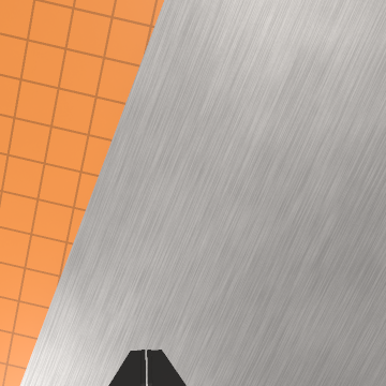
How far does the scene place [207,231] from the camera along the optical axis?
0.17m

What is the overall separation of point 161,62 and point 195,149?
3.9cm

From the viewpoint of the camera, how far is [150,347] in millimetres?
176

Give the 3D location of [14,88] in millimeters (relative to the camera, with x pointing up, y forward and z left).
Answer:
(45, 155, 76)

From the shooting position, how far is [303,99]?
0.17 metres

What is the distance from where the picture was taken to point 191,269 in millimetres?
172

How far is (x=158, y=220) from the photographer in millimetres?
168

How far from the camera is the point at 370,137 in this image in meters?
0.17

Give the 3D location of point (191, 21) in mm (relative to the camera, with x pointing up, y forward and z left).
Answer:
(70, 157, 1)

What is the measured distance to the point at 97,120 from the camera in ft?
0.53

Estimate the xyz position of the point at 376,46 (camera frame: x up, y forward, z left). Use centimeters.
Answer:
(5.9, 16.5, -7.4)

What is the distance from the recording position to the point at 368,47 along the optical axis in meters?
0.17

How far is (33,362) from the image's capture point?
173 millimetres
